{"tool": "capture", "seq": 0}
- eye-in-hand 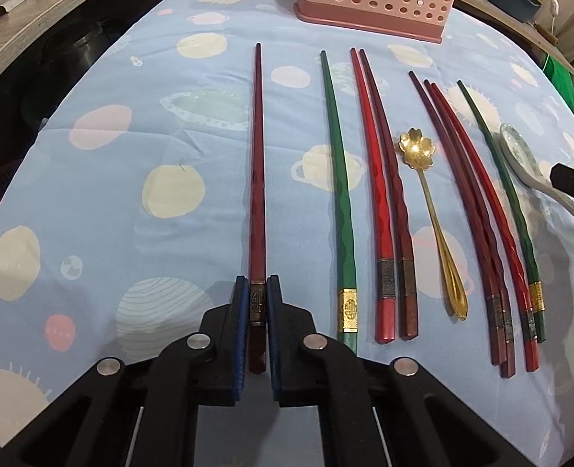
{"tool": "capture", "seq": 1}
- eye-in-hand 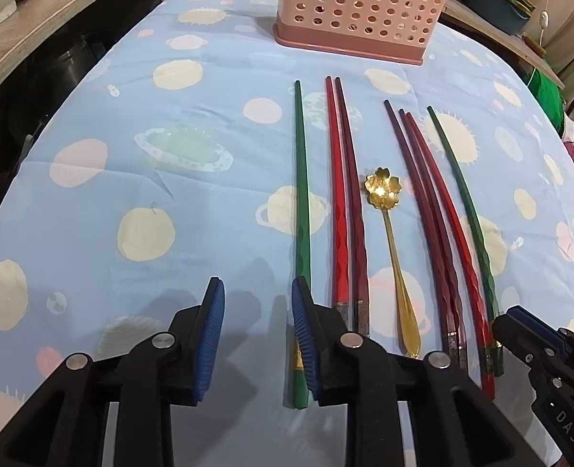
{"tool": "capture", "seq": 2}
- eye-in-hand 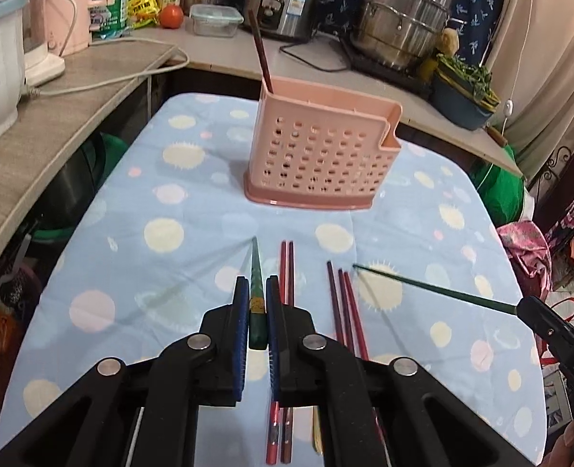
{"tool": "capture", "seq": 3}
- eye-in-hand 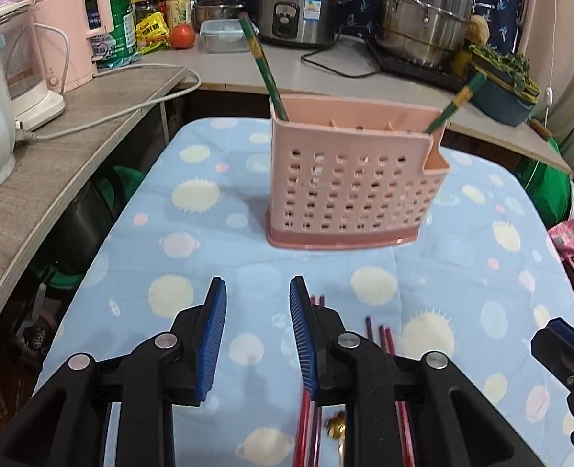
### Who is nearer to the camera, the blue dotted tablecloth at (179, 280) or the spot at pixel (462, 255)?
the blue dotted tablecloth at (179, 280)

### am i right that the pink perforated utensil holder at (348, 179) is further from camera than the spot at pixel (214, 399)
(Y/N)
Y

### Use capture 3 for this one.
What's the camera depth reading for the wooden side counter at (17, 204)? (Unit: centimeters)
approx. 22.3 centimetres

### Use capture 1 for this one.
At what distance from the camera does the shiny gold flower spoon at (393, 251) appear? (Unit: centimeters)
approx. 17.3 centimetres

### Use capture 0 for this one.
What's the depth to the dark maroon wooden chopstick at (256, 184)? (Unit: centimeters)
approx. 15.1 centimetres

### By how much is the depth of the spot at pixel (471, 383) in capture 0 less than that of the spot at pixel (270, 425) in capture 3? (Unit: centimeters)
8.2 centimetres

